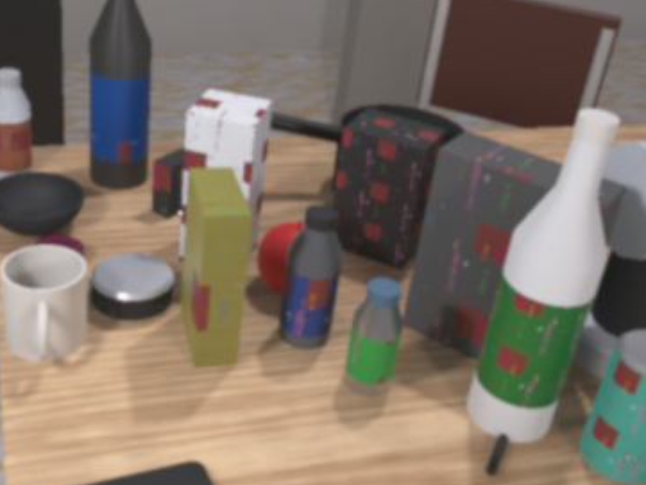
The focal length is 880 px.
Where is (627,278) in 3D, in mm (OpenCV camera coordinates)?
(294, 34, 886)

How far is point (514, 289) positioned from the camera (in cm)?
75.0

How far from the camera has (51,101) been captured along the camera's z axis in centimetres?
224.7

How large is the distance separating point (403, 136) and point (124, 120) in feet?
1.129

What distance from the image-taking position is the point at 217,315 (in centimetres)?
81.1

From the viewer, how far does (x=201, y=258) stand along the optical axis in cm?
77.5

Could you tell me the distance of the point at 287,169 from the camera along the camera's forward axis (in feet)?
4.018

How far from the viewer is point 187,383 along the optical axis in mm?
816

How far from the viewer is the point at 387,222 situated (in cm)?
101.5

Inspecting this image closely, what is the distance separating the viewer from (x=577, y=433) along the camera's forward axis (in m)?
0.834

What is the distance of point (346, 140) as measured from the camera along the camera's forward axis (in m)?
0.992

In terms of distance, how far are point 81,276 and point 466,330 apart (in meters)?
0.383

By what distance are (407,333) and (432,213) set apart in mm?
139

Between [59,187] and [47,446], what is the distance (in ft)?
1.339

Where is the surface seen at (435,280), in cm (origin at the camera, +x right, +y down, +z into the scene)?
(11.2, 3.7, 89.7)

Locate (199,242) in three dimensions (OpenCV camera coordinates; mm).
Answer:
(-110, 0, 781)
